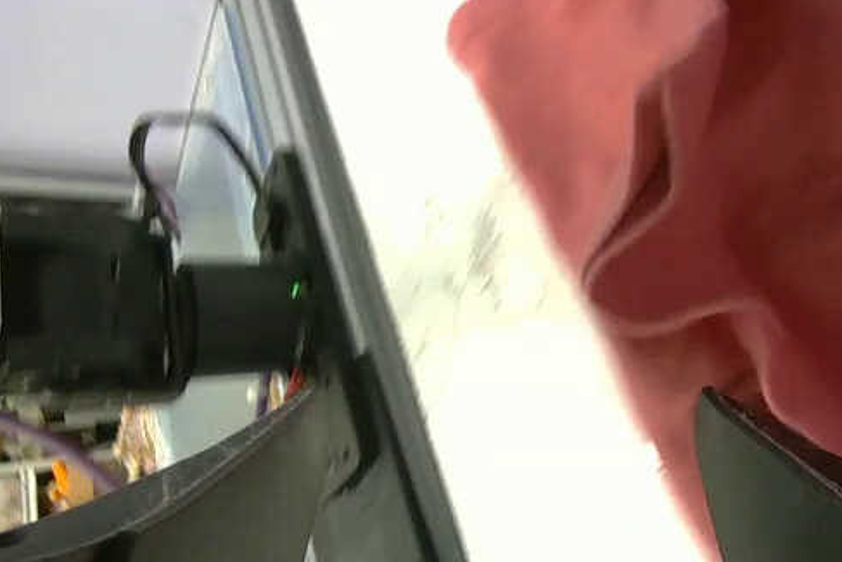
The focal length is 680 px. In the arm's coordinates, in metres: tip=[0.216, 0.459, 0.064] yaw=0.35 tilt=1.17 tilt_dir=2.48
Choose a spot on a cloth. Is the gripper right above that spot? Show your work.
Cloth: at (785, 118)
Going straight down, the gripper lands at: (634, 397)
Gap right in the image ~ 0.042 m
Gap up in the image ~ 0.062 m
Image right, in the arm's axes = (cos(yaw), sin(yaw)) = (cos(0.35), sin(0.35)) = (0.939, 0.343)
Image up, in the arm's axes = (-sin(yaw), cos(yaw)) = (-0.343, 0.939)
Move = gap right * image right + gap up * image up = 0.042 * (0.939, 0.343) + 0.062 * (-0.343, 0.939) = (0.018, 0.073) m
Goal = tip + move = (0.216, 0.459) + (0.018, 0.073) = (0.234, 0.532) m
Distance to move = sqrt(0.018**2 + 0.073**2) = 0.075 m
Lined up (within 0.02 m)? 0.075 >= 0.02, so no
